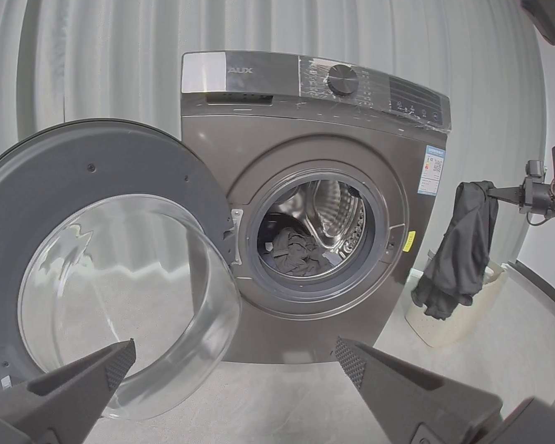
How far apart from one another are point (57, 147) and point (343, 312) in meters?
0.674

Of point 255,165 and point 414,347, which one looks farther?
point 414,347

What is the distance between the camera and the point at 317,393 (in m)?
0.566

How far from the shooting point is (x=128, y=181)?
0.646ft

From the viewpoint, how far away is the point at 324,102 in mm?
377

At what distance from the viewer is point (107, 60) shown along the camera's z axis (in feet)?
1.986

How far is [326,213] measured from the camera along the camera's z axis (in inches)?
30.85

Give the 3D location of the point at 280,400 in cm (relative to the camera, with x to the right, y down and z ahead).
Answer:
(3.4, 52.9, 53.0)

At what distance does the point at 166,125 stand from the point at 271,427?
1.140 meters

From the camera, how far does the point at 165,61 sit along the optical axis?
26.85 inches

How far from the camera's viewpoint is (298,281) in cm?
59.9

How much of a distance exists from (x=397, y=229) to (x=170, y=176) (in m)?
0.511

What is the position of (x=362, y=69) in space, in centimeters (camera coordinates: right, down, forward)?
(17.9, -29.7, 37.3)

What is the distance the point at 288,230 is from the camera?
2.322 feet

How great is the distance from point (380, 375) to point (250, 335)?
578 mm

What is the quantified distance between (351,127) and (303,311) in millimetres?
456

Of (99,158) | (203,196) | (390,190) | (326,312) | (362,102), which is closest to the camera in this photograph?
(99,158)

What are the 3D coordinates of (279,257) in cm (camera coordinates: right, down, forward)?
(0.9, 10.7, 64.5)

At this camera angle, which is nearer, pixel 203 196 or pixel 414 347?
pixel 203 196

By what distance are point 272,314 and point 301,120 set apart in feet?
1.524

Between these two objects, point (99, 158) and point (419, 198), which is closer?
point (99, 158)

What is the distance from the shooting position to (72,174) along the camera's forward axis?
0.139 meters

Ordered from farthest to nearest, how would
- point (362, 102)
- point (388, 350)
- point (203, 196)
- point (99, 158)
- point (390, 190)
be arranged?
point (388, 350)
point (390, 190)
point (362, 102)
point (203, 196)
point (99, 158)
